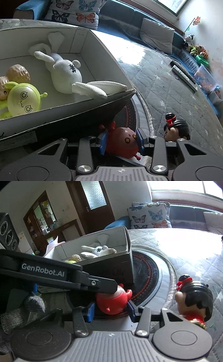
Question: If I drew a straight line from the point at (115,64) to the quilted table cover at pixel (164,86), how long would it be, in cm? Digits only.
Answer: 23.1

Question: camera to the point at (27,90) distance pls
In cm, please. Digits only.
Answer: 12.8

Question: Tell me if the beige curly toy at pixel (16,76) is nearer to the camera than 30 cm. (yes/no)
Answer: yes

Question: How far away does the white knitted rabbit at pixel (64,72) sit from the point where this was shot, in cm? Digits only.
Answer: 17.8

